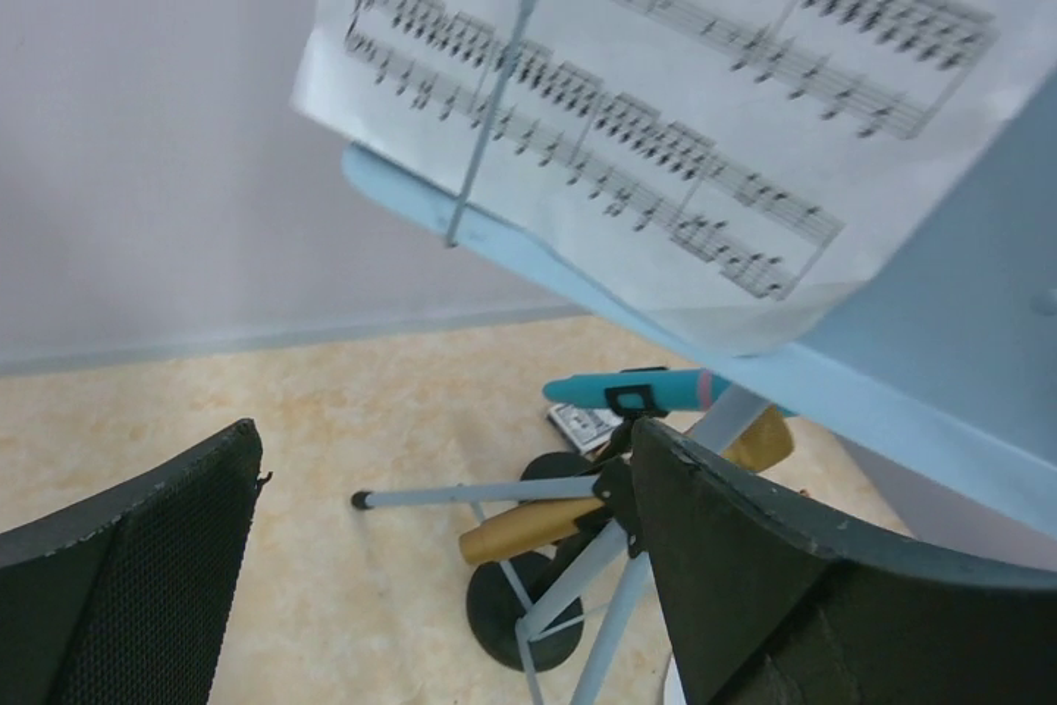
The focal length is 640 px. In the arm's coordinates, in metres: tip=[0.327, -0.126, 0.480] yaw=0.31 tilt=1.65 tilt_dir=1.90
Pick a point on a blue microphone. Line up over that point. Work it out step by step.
Blue microphone: pixel (636, 391)
Going straight down, the gripper lands: below the image
Gap right in the image ≈ 0.212 m
Gap up in the image ≈ 0.259 m
Image right, in the arm's axes = (cos(yaw), sin(yaw)) = (cos(0.31), sin(0.31)) = (0.952, 0.305)
Image up, in the arm's axes = (-sin(yaw), cos(yaw)) = (-0.305, 0.952)
Move = gap right × image right + gap up × image up = 0.212 × (0.952, 0.305) + 0.259 × (-0.305, 0.952) = (0.123, 0.311) m
Goal = tip + move = (0.327, -0.126) + (0.123, 0.311) = (0.450, 0.185) m
Distance to move = √(0.123² + 0.311²) = 0.334 m
Lined up to begin with (within 0.02 m)? 0.334 ≥ 0.02, so no
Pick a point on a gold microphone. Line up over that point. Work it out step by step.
Gold microphone: pixel (549, 523)
Going straight down, the gripper lands: below the image
Gap right in the image ≈ 0.125 m
Gap up in the image ≈ 0.130 m
Image right, in the arm's axes = (cos(yaw), sin(yaw)) = (cos(0.31), sin(0.31)) = (0.952, 0.305)
Image up, in the arm's axes = (-sin(yaw), cos(yaw)) = (-0.305, 0.952)
Move = gap right × image right + gap up × image up = 0.125 × (0.952, 0.305) + 0.130 × (-0.305, 0.952) = (0.079, 0.162) m
Goal = tip + move = (0.327, -0.126) + (0.079, 0.162) = (0.406, 0.036) m
Distance to move = √(0.079² + 0.162²) = 0.180 m
Lined up to begin with (within 0.02 m)? 0.180 ≥ 0.02, so no
